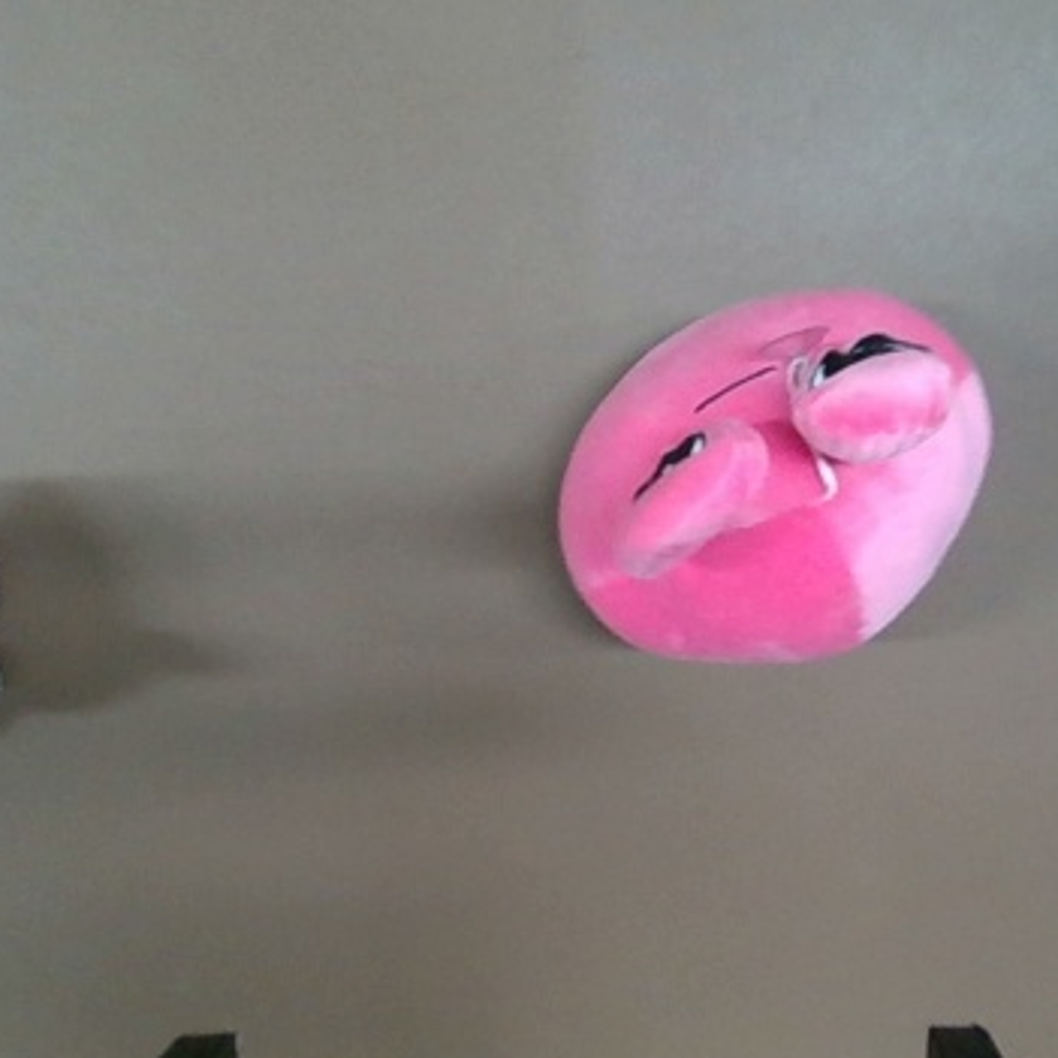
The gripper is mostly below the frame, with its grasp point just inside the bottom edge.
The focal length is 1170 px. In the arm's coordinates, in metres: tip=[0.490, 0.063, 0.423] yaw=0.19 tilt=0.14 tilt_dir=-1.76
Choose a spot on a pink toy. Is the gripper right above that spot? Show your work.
Pink toy: pixel (773, 477)
Where the gripper would land: (668, 589)
Gap right in the picture ~ 0.038 m
Gap up in the picture ~ 0.046 m
Picture right, in the arm's axes = (cos(yaw), sin(yaw)) = (cos(0.19), sin(0.19)) = (0.982, 0.189)
Picture up, in the arm's axes = (-sin(yaw), cos(yaw)) = (-0.189, 0.982)
Move = gap right * picture right + gap up * picture up = 0.038 * (0.982, 0.189) + 0.046 * (-0.189, 0.982) = (0.029, 0.052) m
New position = tip + move = (0.490, 0.063) + (0.029, 0.052) = (0.519, 0.115) m
Distance to move = sqrt(0.029**2 + 0.052**2) = 0.060 m
Lined up (within 0.02 m)? 0.060 >= 0.02, so no
